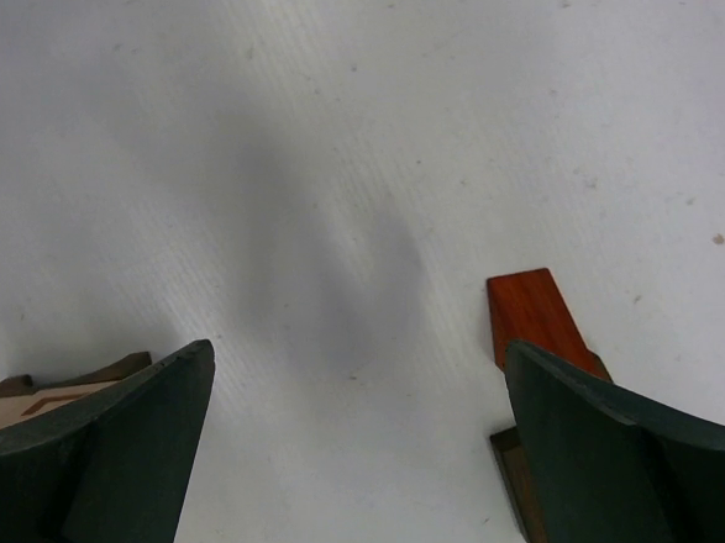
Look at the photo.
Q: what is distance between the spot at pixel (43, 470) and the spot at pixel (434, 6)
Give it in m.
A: about 0.189 m
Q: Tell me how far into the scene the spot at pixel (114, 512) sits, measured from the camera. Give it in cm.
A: about 8.8 cm
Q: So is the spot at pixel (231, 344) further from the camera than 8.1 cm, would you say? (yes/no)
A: yes
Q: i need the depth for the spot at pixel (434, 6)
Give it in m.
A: about 0.185 m
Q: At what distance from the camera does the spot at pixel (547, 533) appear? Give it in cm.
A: about 11.4 cm
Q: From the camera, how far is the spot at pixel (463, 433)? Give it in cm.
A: about 22.3 cm
